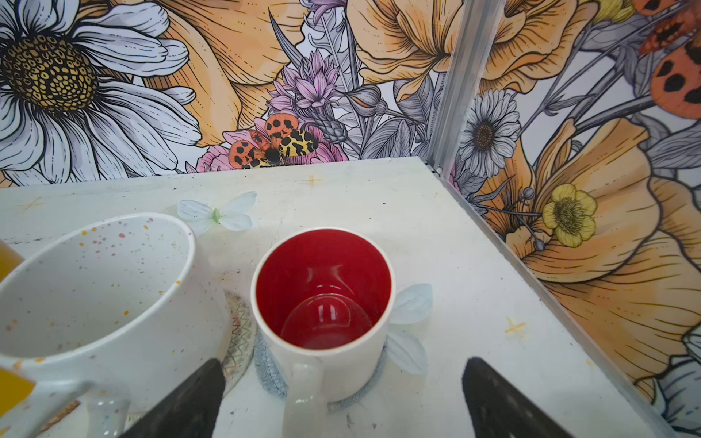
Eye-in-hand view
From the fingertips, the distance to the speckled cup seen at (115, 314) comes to 18 centimeters.
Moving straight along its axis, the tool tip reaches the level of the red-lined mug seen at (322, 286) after 10 centimeters.
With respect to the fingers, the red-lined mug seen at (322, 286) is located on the left.
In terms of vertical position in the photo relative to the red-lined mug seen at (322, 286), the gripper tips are further down.
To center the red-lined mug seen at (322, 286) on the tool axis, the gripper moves 2 centimeters left and 4 centimeters down.
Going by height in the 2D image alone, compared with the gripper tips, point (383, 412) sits lower.
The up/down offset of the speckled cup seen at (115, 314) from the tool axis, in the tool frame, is 4 centimeters down.
